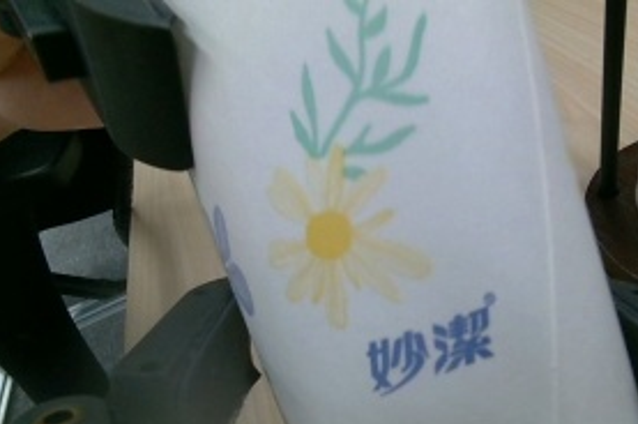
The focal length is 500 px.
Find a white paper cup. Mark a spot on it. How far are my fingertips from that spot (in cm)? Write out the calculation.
Where the fingertips would meet: at (409, 305), depth ≈ 11.2 cm
White paper cup: at (390, 194), depth ≈ 6.1 cm
Forward = object depth - fingertip depth = 6.1 - 11.2 = -5.1 cm
Right of the fingertips ≈ -0.6 cm
Down from the fingertips ≈ -1.6 cm
Distance = √(forward² + right² + down²) = √((-5.1)² + (-0.6)² + (-1.6)²) = 5.4 cm
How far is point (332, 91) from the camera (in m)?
0.059
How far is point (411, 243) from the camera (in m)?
0.062
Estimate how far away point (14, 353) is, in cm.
38.8
